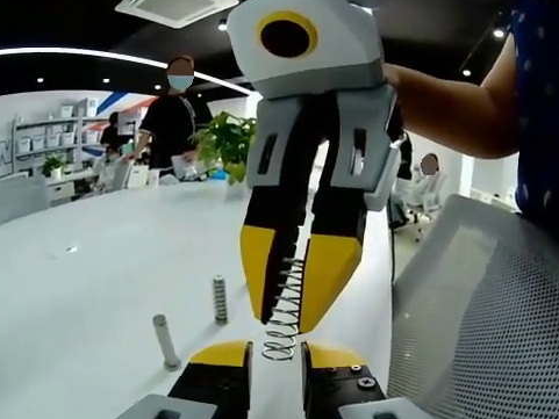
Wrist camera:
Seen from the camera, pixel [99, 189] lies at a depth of 85.2 in.
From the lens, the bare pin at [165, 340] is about 6.5 in away.
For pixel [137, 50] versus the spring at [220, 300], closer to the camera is the spring at [220, 300].
